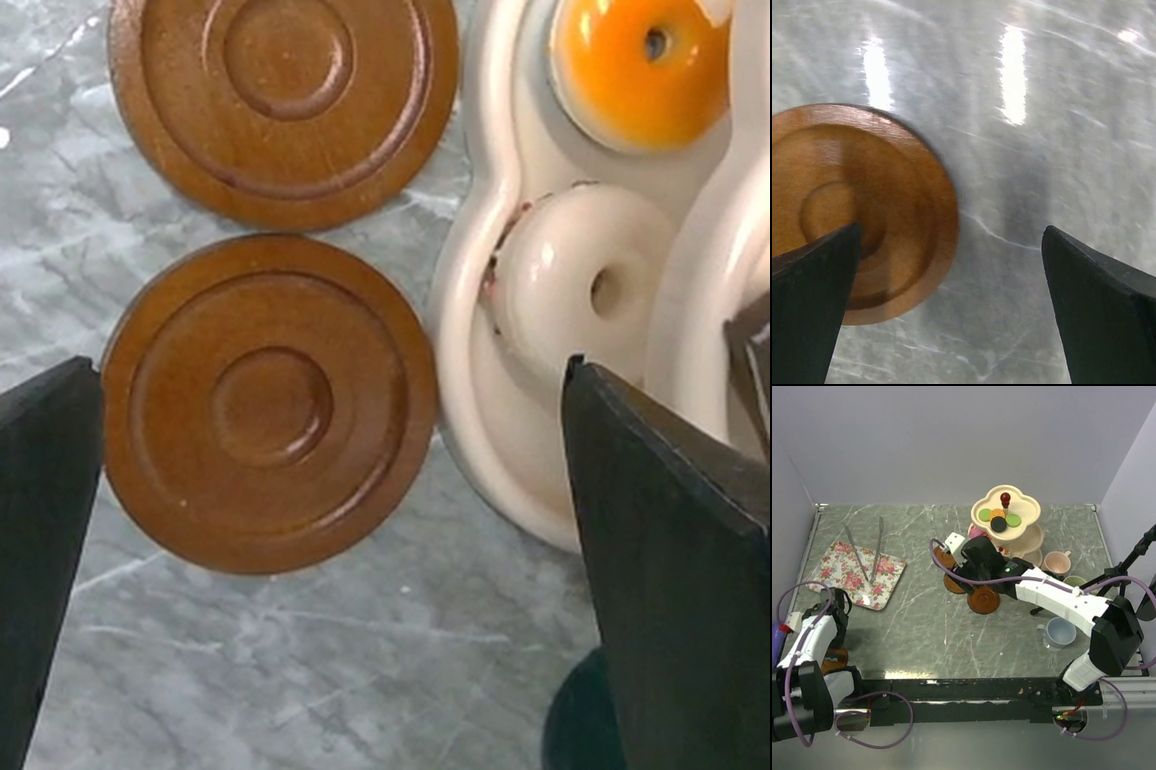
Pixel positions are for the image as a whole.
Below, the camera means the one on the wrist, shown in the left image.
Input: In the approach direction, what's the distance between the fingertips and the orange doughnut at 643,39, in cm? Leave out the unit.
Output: 16.1
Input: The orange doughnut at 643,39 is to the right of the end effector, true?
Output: Yes
